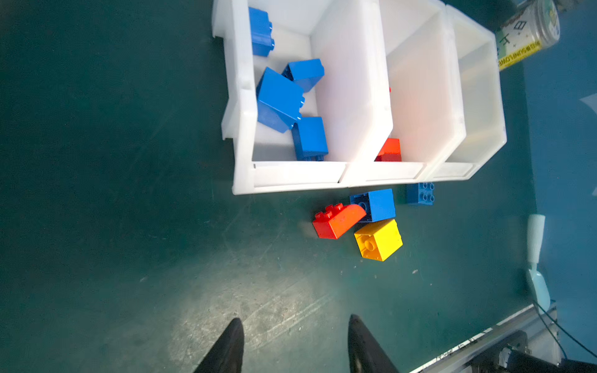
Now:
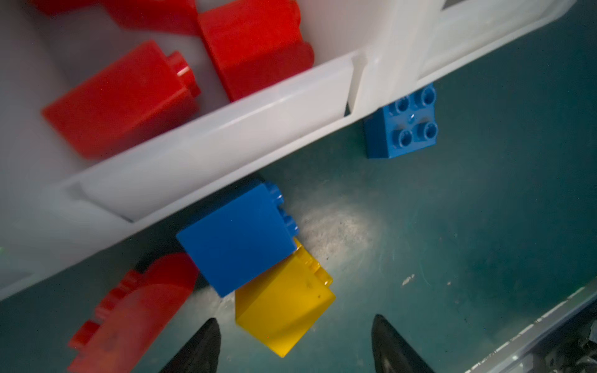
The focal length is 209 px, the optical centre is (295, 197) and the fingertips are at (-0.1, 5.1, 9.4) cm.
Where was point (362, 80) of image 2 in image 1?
[423, 170]
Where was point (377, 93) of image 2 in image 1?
[426, 174]
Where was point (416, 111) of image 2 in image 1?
[428, 190]
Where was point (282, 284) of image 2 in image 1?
[389, 227]
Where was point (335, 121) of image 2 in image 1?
[409, 179]
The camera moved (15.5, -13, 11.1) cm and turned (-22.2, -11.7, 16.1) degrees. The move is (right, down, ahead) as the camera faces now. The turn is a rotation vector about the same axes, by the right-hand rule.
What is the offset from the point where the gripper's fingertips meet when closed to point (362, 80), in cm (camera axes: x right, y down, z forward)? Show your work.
Match in image 1: (423, 170)
Lens distortion: small
Corrected for the turn = (423, 170) rotated by (22.2, 11.7, -16.1) degrees = (495, 5)
Disparity in x = 495 − 362 = 133 px
Pixels from centre = 495 − 295 = 200 px
Depth = (focal length × move right − pixels from centre × move ahead) ÷ disparity = (209 × 15.5 − 200 × 11.1) ÷ 133 = (3239.5 − 2220) ÷ 133 = 1019.5 ÷ 133 = 7.7 cm
Right of the camera ≈ 2.5 cm
Down from the camera ≈ -4.0 cm
Offset = (right, down, depth) − fingertips = (2.5, -4.0, 7.7) − (-0.1, 5.1, 9.4) = (2.6, -9.1, -1.7) cm
Between the fingers? no
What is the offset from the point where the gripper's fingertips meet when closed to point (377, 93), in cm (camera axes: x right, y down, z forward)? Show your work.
Match in image 1: (426, 174)
Lens distortion: small
Corrected for the turn = (426, 174) rotated by (22.2, 11.7, -16.1) degrees = (500, 9)
Disparity in x = 500 − 377 = 123 px
Pixels from centre = 500 − 295 = 205 px
Depth = (focal length × move right − pixels from centre × move ahead) ÷ disparity = (209 × 15.5 − 205 × 11.1) ÷ 123 = (3239.5 − 2275.5) ÷ 123 = 964 ÷ 123 = 7.8 cm
Right of the camera ≈ 3.1 cm
Down from the camera ≈ -3.6 cm
Offset = (right, down, depth) − fingertips = (3.1, -3.6, 7.8) − (-0.1, 5.1, 9.4) = (3.2, -8.7, -1.6) cm
Between the fingers? no
